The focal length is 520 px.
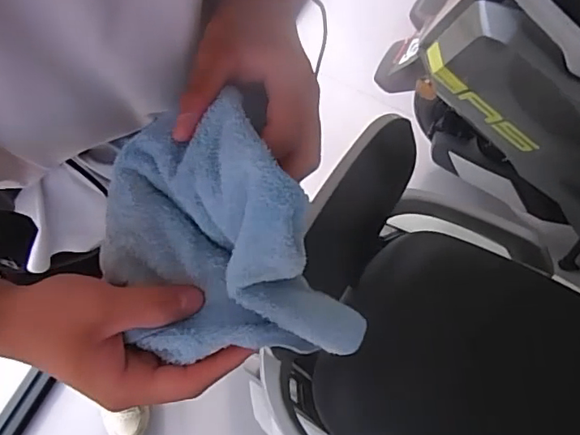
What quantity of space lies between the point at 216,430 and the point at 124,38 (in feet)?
3.622

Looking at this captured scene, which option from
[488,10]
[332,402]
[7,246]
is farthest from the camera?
[488,10]

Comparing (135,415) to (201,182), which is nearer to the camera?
(201,182)

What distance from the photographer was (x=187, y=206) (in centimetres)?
28.4

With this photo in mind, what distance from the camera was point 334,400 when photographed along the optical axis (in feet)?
1.839

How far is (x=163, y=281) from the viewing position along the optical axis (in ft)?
0.951

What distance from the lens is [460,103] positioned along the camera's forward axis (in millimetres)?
1012

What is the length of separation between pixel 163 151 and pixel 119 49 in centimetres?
7.1

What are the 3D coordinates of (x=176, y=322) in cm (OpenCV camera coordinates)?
(-6.1, 5.6, 28.0)

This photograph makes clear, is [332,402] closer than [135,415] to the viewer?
Yes

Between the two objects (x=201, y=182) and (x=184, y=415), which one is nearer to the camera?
(x=201, y=182)

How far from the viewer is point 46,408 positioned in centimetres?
130.0

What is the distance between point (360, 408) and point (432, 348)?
11.0cm

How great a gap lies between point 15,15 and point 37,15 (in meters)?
0.010

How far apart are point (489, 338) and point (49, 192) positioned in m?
0.494

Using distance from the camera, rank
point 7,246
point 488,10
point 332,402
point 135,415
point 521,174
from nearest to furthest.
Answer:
point 7,246 → point 332,402 → point 488,10 → point 521,174 → point 135,415

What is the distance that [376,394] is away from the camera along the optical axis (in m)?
0.573

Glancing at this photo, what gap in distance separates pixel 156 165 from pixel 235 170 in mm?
59

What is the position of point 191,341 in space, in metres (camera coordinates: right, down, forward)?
(-0.051, 0.064, 0.270)

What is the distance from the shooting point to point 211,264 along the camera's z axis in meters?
0.289

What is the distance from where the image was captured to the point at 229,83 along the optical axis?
0.293 m

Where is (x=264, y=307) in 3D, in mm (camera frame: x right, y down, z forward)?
(-14, 48, 278)

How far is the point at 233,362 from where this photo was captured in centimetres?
27.5
